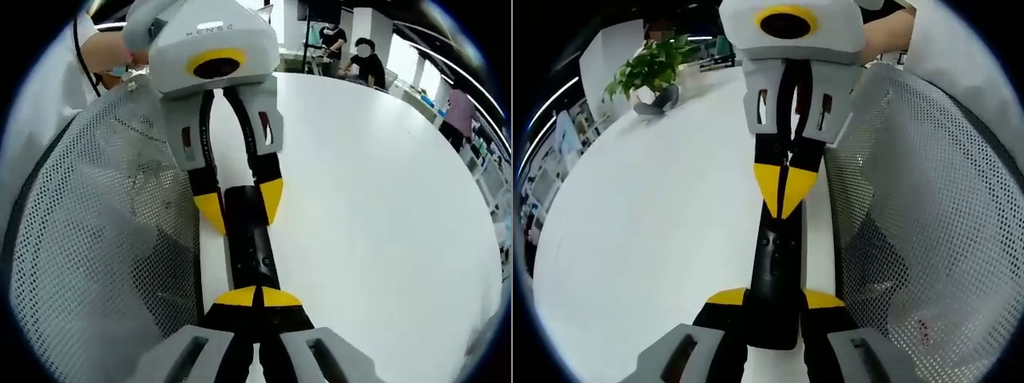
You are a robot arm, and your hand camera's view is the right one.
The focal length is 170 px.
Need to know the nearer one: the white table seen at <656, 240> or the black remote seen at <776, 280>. the black remote
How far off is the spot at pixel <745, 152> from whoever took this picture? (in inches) ~9.3 in
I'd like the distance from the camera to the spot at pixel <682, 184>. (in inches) ~8.0 in
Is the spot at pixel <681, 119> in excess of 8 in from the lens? yes
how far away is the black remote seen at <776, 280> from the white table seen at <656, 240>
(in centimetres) ~14.0 cm
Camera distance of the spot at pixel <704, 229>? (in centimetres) ~16.3 cm
